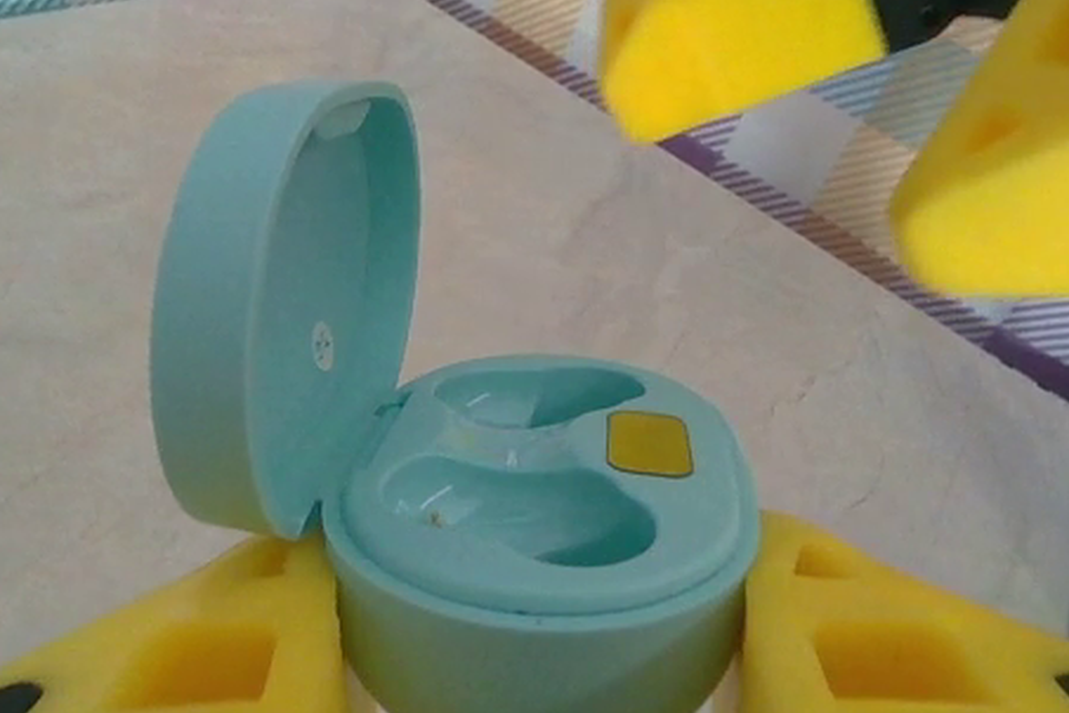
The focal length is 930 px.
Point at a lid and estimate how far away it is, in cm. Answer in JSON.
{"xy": [279, 178], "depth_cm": 6.7}
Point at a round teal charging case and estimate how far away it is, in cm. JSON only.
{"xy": [536, 520], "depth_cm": 8.5}
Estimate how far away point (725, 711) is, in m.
0.07
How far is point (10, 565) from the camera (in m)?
0.32
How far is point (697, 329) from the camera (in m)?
0.57
